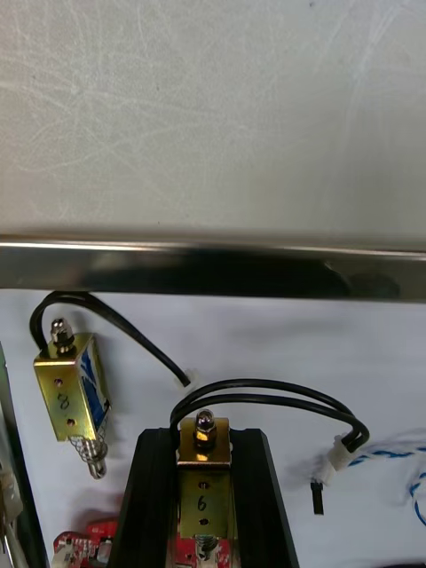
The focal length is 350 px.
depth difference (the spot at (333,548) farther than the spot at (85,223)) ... 2.0 in.
